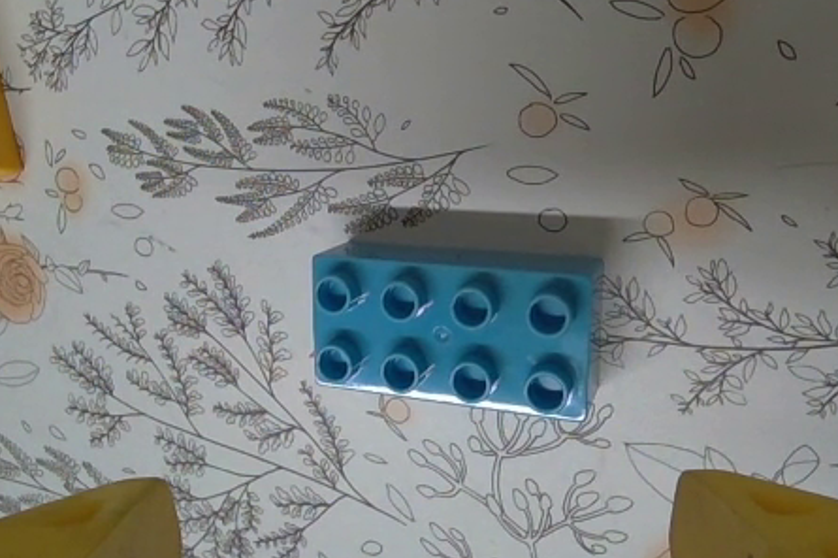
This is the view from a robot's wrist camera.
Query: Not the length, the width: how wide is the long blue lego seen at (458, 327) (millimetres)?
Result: Around 33 mm, I'd say.
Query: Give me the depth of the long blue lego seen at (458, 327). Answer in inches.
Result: Roughly 6.2 in.
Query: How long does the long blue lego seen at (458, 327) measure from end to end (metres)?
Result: 0.062 m end to end.
